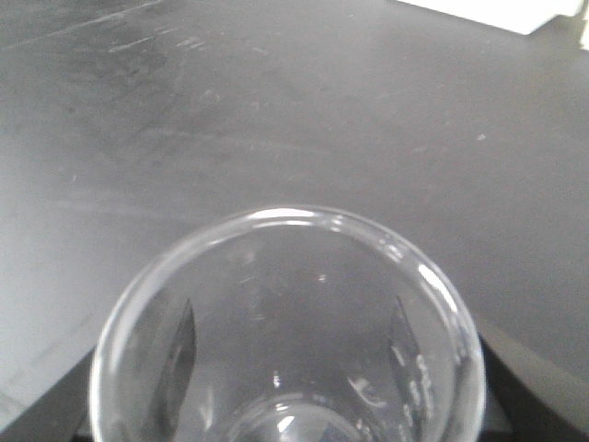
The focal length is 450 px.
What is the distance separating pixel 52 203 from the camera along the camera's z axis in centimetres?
21.6

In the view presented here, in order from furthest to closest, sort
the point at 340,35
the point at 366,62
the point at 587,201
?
the point at 340,35
the point at 366,62
the point at 587,201

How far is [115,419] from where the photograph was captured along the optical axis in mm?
72

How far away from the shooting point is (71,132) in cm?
25.7

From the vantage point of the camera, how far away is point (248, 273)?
10.5 cm

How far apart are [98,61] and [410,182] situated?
0.772 ft

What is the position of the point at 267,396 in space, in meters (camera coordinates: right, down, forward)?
(-0.007, 0.049, 0.116)

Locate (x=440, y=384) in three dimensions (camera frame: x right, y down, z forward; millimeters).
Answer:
(27, 33, 83)

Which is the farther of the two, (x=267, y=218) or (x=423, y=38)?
(x=423, y=38)

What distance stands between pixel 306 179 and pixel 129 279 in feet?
0.30

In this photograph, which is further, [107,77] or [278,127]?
[107,77]

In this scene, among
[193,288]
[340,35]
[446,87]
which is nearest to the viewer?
[193,288]

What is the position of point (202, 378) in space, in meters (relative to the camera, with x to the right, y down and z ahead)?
(-0.023, 0.043, 0.114)

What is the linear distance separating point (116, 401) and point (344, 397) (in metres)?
0.06

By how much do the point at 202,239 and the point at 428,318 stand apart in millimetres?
48

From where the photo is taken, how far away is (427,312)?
90 millimetres

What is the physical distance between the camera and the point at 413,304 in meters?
0.09

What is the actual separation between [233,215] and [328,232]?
107 millimetres

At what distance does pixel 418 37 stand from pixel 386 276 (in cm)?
26.8

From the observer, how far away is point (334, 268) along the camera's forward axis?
0.332ft

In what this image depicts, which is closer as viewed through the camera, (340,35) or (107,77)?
(107,77)

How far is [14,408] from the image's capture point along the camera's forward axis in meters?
0.15

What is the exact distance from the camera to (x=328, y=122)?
0.822 ft
